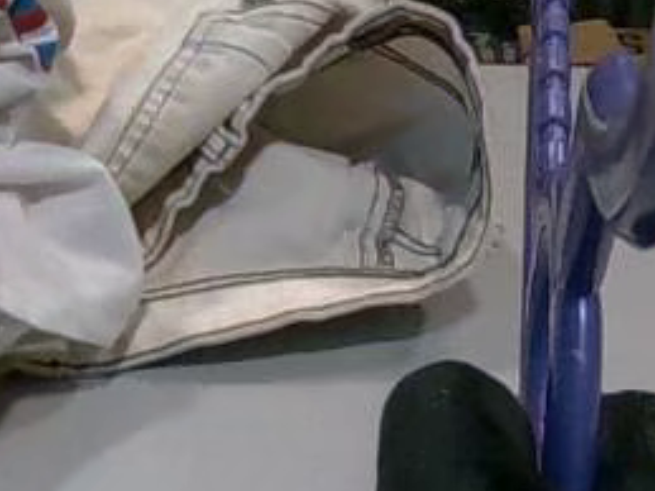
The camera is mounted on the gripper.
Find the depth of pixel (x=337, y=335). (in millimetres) 395 millimetres
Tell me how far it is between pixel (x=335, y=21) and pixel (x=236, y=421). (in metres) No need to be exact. 0.17 metres
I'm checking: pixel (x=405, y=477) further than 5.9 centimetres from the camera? yes
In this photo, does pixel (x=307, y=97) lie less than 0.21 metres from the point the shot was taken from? no
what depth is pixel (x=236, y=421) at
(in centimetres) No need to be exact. 34 centimetres
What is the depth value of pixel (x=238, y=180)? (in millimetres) 416 millimetres
